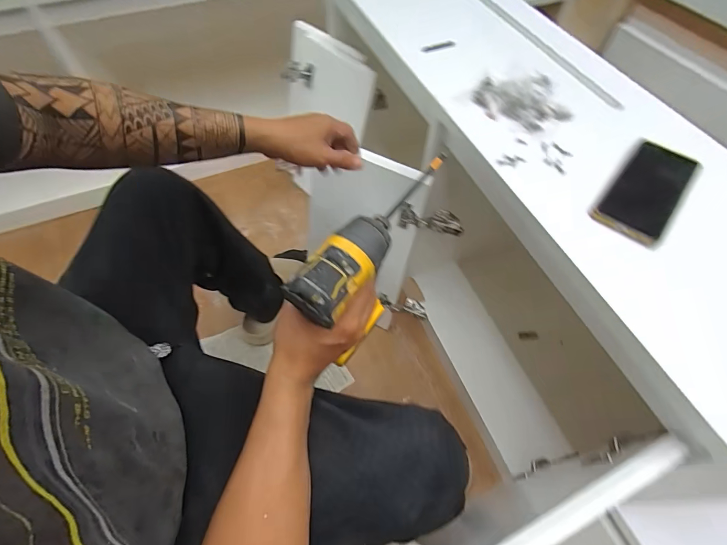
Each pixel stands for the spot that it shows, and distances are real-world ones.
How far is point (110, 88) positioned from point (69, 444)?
0.344 metres

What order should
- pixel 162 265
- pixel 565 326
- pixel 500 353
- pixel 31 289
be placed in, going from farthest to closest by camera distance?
pixel 500 353, pixel 565 326, pixel 162 265, pixel 31 289

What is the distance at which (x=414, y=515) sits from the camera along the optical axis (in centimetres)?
33.7

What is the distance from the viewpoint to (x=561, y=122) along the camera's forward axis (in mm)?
542

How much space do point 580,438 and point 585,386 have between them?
110mm

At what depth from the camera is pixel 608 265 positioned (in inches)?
16.33

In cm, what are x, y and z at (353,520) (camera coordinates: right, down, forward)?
(-1.0, 23.0, 34.6)

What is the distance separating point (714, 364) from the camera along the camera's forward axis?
0.355 m

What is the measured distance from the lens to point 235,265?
711mm

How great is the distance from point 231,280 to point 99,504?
540mm

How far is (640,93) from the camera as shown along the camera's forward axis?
586 mm

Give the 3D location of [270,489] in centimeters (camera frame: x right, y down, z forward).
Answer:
(-8.1, 18.9, 32.5)

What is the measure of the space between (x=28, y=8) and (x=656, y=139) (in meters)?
1.191

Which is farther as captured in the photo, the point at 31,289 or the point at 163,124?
the point at 163,124

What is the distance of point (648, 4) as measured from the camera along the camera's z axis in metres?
1.529

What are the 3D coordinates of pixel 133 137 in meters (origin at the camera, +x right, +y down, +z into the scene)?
(-0.250, -0.147, 0.405)

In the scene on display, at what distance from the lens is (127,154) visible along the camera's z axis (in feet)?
1.383

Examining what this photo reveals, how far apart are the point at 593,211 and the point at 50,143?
0.596m

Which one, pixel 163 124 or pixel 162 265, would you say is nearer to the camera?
pixel 163 124

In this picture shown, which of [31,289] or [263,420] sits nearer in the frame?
[31,289]

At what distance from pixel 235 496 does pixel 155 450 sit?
8.7 centimetres

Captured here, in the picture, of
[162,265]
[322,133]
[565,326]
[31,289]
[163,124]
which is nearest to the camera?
[31,289]

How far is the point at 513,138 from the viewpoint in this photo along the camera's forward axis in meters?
0.528
